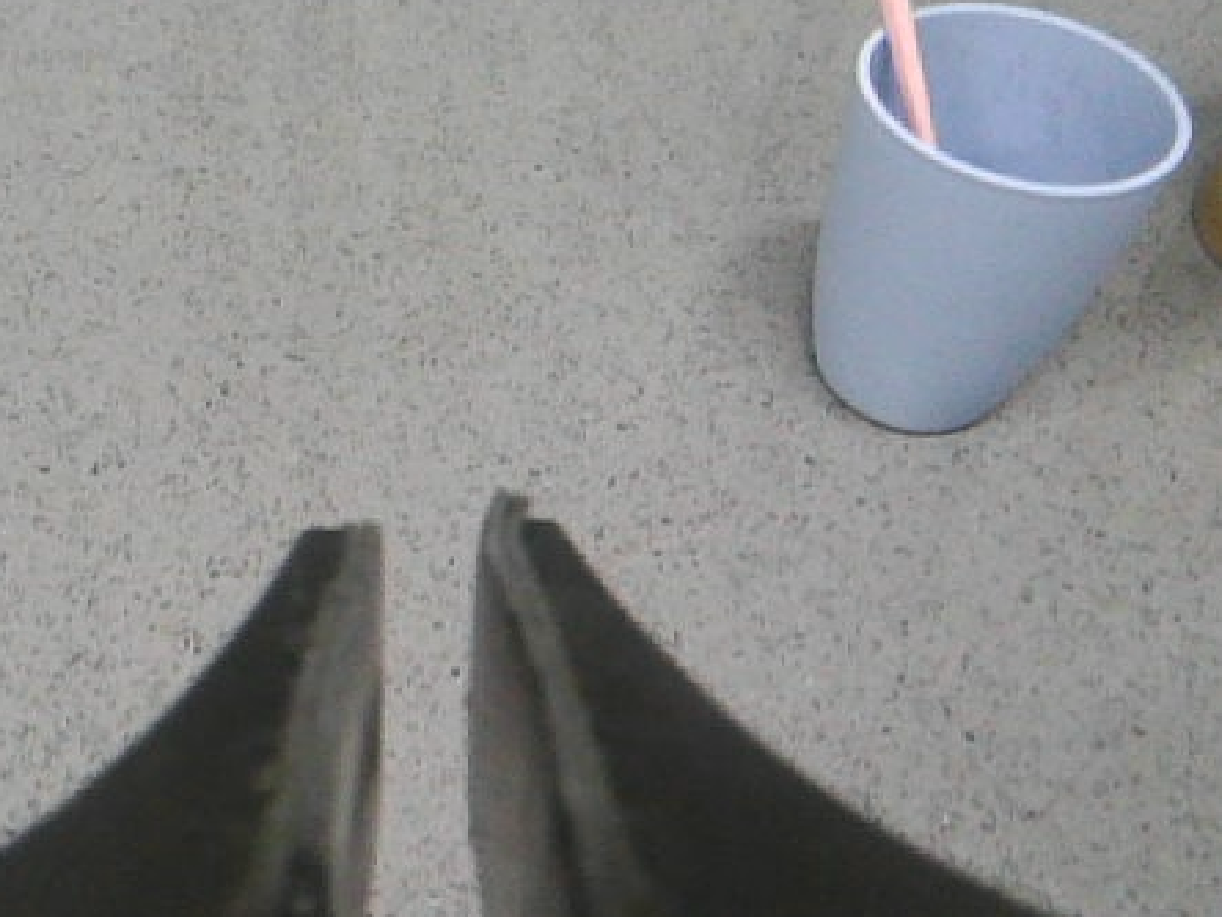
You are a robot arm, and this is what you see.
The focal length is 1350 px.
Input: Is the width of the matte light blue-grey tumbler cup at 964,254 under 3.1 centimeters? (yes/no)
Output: No.
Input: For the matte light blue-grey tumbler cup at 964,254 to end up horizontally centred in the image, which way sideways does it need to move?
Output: left
